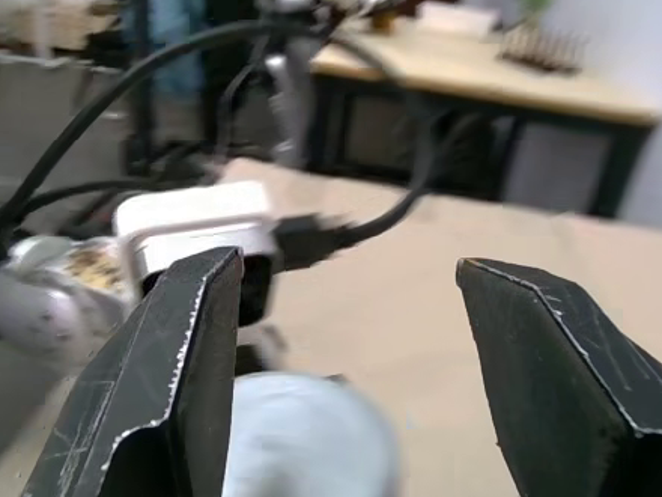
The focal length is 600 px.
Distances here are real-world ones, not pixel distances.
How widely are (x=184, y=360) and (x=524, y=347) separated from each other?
1.74 inches

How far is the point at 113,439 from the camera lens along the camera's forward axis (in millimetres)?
57

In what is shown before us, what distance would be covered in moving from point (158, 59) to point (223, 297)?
0.167m

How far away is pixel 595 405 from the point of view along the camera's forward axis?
6.5cm

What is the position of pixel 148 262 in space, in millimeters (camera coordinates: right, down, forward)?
(-57, 4, 184)

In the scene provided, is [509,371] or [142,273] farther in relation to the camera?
[142,273]

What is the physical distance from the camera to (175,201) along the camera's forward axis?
0.650ft

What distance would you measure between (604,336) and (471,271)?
1.23 inches

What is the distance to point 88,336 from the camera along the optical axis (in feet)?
0.856

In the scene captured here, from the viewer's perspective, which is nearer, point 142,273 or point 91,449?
point 91,449

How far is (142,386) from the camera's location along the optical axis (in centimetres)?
6.2

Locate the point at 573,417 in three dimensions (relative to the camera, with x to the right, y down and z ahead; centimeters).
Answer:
(2.7, 1.9, 6.9)

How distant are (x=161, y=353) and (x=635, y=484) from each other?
51 millimetres

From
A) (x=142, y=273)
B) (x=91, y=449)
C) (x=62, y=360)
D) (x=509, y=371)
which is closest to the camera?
(x=91, y=449)

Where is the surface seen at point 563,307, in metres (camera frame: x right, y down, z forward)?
(0.029, 0.007, 0.075)

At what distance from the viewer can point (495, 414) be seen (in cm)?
9.2

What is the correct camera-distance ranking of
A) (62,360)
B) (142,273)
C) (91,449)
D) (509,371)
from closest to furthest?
1. (91,449)
2. (509,371)
3. (142,273)
4. (62,360)

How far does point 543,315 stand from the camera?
0.075 metres

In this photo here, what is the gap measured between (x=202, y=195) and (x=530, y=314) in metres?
0.143

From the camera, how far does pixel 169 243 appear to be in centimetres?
18.7

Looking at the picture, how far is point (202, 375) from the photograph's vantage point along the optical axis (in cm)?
6.8

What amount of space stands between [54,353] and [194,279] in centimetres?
21.9
